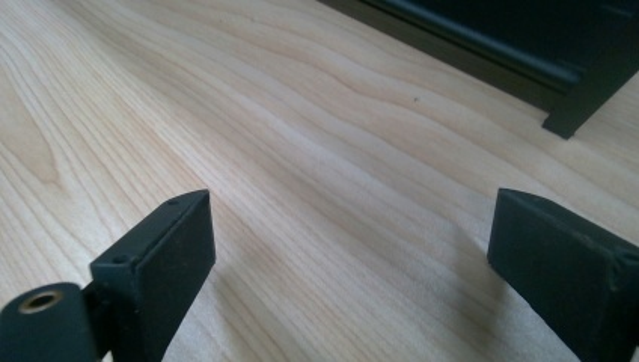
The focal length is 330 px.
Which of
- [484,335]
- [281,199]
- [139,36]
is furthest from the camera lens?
[139,36]

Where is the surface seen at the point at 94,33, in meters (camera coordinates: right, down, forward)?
(-0.115, -0.075, 0.166)

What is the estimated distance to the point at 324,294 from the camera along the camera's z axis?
98mm

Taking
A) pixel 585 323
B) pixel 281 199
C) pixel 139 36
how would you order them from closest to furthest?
pixel 585 323 < pixel 281 199 < pixel 139 36

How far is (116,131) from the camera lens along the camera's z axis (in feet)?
0.438

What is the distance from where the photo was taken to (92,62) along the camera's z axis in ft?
0.509

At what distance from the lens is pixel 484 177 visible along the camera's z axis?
0.374 feet

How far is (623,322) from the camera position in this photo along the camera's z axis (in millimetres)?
57

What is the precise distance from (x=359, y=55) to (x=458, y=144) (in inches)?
2.37

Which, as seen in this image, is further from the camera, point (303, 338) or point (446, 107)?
point (446, 107)

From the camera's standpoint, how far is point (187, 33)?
0.529 feet

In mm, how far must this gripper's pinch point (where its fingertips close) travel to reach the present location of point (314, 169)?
17

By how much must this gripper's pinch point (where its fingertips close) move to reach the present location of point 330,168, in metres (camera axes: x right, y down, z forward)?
(-0.005, -0.011, 0.007)

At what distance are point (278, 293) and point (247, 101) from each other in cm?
7.9

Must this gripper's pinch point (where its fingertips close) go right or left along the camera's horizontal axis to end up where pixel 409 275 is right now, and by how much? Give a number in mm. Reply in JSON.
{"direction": "right", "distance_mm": 19}

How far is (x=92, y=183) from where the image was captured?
0.122 metres

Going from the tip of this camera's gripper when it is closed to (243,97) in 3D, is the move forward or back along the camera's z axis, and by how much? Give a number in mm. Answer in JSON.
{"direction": "forward", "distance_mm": 26}

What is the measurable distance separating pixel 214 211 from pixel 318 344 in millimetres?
55

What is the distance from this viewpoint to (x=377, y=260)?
102mm

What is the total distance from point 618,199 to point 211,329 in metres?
0.136

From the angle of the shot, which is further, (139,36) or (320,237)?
(139,36)

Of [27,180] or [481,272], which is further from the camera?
[27,180]

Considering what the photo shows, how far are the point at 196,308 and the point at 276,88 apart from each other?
3.55 inches

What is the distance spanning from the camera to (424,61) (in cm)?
14.2

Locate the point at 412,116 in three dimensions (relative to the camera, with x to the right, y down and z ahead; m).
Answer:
(0.036, -0.025, 0.128)

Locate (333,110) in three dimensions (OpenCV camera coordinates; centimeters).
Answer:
(0.6, -2.8, 13.2)

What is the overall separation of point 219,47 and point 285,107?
0.169 ft
